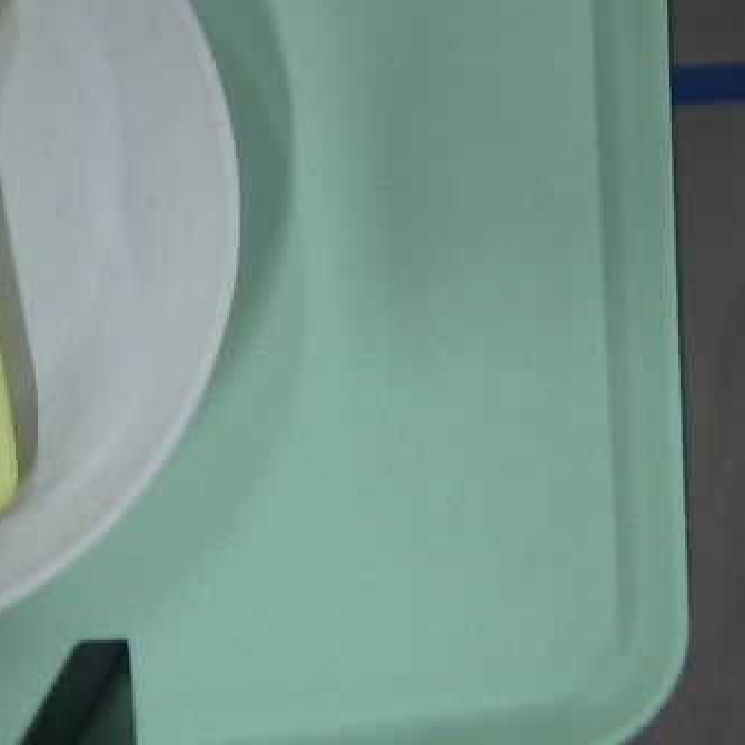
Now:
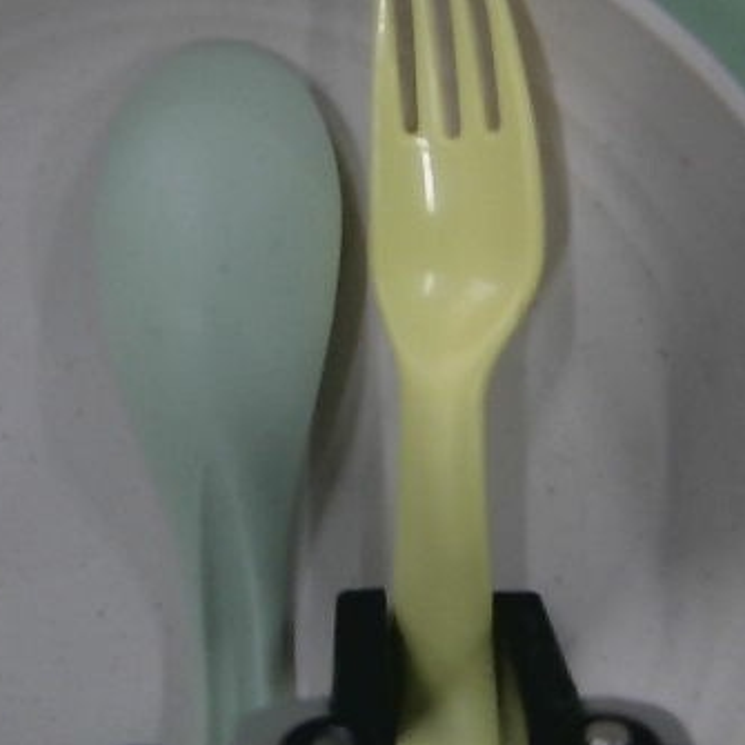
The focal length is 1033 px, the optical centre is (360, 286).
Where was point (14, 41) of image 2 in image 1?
out of view
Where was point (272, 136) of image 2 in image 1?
out of view
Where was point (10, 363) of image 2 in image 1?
out of view
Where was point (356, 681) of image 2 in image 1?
on the gripper
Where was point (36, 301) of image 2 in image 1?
out of view
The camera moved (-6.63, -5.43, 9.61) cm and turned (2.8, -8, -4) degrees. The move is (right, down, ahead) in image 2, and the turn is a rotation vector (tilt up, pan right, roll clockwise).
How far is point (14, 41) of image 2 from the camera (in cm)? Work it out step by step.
In image 1: out of view, so can't triangulate
Depth by eye ≈ 15.2 cm
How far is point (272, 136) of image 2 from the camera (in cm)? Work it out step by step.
In image 1: out of view, so can't triangulate
Depth by eye ≈ 14.9 cm
